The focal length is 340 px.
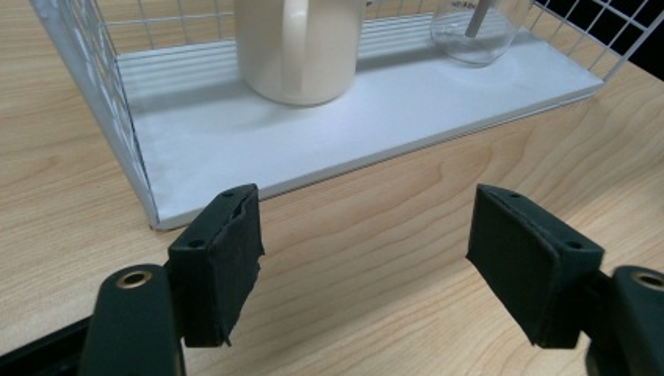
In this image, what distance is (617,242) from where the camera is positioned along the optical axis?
0.734 feet

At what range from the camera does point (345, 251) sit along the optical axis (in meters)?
0.192

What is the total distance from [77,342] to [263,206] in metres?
0.144

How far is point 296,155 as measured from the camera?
8.25 inches

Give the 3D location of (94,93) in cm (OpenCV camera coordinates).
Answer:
(-7.9, -3.2, 11.3)

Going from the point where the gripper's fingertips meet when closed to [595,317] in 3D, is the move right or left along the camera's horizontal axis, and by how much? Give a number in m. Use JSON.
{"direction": "right", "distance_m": 0.041}

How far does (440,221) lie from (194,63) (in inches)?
8.14

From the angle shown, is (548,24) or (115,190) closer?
(115,190)

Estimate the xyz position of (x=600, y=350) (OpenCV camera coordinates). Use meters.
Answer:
(0.051, 0.031, 0.064)

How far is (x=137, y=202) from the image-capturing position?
191 mm

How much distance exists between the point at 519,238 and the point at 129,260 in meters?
0.175

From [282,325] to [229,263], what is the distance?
0.329 feet

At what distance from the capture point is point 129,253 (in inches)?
6.84

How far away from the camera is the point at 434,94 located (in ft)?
0.875

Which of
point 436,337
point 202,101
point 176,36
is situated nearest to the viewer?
point 436,337

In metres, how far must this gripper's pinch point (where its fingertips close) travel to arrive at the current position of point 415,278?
0.093

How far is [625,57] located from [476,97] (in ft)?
0.516

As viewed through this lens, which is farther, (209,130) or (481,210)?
(209,130)

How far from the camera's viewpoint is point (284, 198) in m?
0.208

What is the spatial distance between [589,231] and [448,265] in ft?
0.363

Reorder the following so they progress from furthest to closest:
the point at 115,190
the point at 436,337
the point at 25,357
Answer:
the point at 115,190, the point at 436,337, the point at 25,357

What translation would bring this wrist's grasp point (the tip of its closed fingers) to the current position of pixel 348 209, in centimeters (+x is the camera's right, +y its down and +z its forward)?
(0.0, 0.5, 9.6)

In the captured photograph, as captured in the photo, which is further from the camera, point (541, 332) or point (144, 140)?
point (144, 140)

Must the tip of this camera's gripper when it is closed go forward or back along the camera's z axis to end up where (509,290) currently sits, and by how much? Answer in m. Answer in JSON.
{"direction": "back", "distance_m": 0.032}

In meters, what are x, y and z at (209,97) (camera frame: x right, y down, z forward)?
(-0.083, -0.061, 0.229)

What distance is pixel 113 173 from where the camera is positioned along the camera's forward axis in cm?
20.1

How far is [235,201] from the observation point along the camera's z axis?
0.286ft
